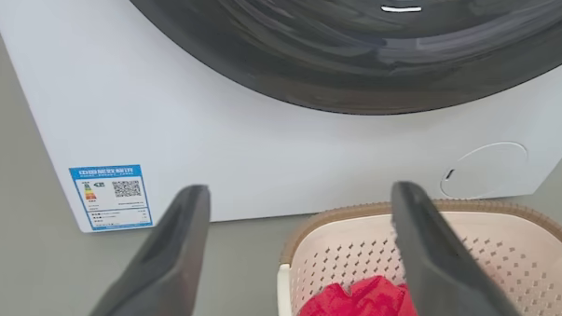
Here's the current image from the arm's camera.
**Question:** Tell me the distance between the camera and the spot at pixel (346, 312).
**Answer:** It's roughly 50.8cm from the lens.

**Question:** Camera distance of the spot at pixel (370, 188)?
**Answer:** I'd estimate 57.6cm.

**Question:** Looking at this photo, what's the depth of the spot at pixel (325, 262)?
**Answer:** Close to 48.3cm.

